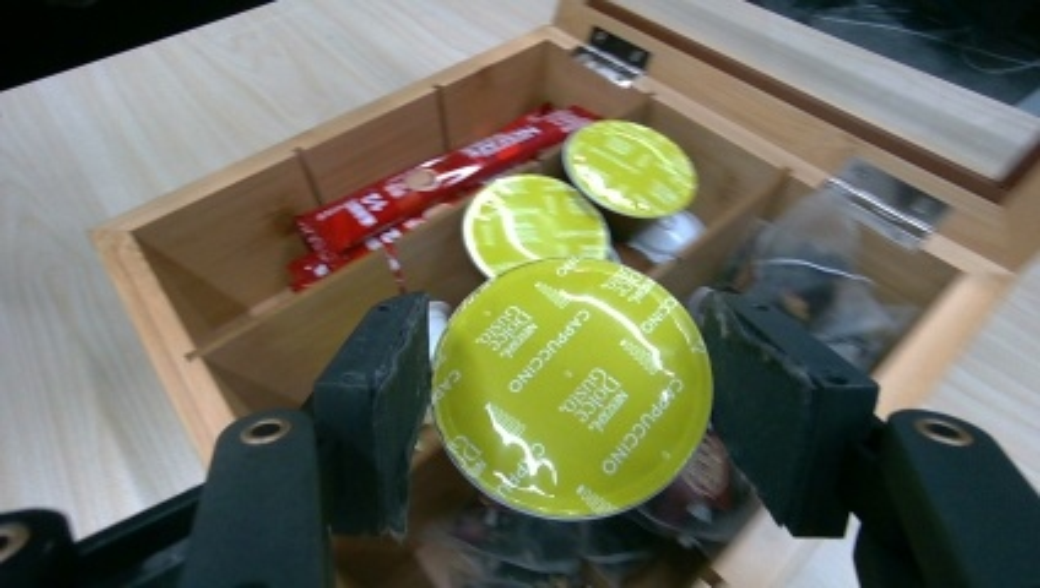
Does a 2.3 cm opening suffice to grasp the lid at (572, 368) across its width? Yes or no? no
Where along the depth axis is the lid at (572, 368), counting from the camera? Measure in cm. 8.8
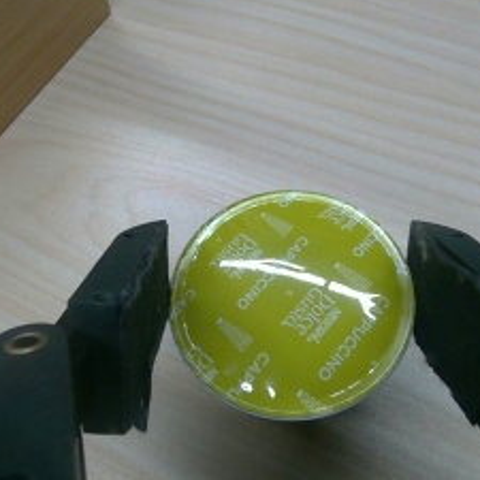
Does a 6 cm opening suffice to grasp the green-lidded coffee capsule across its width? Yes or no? yes
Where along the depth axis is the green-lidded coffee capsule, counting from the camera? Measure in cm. 8.6
